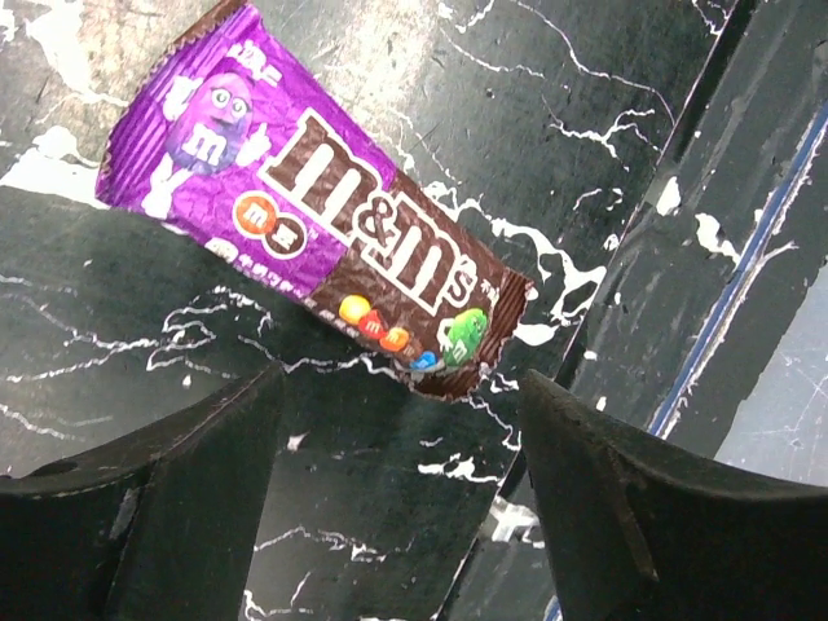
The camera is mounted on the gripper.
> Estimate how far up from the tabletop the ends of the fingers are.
3.0 centimeters
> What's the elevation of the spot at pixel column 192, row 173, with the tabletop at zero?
1.8 centimeters
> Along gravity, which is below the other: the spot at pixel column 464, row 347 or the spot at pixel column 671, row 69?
The spot at pixel column 671, row 69
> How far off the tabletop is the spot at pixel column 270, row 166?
2.0 centimeters
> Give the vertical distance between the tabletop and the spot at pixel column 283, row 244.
2.3 centimeters
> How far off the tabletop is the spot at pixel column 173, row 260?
0.0 centimeters
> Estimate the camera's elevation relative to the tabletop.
15.5 centimeters
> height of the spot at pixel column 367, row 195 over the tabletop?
2.1 centimeters
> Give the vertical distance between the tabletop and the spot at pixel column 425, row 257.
2.3 centimeters
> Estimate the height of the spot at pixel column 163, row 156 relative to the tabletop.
1.6 centimeters
